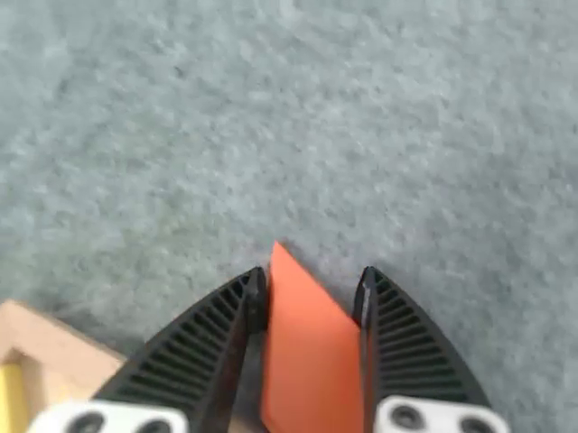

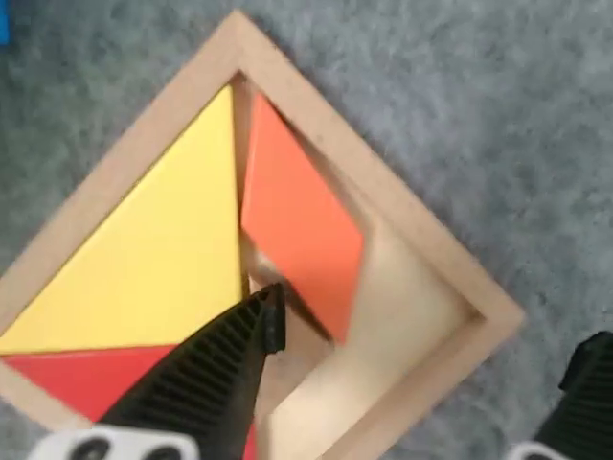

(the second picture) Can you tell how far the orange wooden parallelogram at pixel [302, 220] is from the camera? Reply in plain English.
As far as I can tell, the orange wooden parallelogram at pixel [302, 220] is 12.0cm from the camera.
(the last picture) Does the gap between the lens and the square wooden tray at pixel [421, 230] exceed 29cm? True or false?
false
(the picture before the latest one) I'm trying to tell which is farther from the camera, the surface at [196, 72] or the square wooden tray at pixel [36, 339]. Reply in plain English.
Comparing the square wooden tray at pixel [36, 339] and the surface at [196, 72], the more distant object is the surface at [196, 72].
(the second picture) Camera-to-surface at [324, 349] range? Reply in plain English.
Relative to the camera, the surface at [324, 349] sits at a depth of 13.3cm.
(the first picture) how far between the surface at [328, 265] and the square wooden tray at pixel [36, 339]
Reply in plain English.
Measured point to point, the surface at [328, 265] and the square wooden tray at pixel [36, 339] are 8.3cm apart.
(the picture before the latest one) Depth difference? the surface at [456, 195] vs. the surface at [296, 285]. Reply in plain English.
From the camera, the surface at [456, 195] is more distant than the surface at [296, 285] by 2.1cm.
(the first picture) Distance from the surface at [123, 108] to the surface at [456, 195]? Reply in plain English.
The real-world distance between the surface at [456, 195] and the surface at [123, 108] is approximately 11.8cm.
